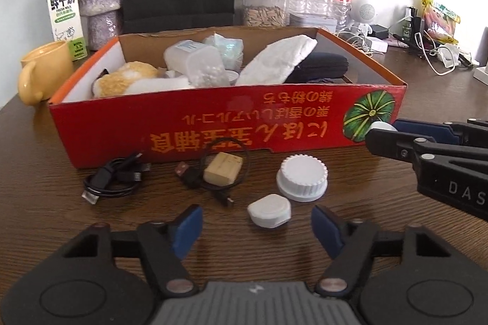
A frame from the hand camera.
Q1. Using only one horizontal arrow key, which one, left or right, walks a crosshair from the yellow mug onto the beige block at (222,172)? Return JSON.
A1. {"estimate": "right"}

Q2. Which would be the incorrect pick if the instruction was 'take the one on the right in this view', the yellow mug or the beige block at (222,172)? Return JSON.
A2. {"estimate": "the yellow mug"}

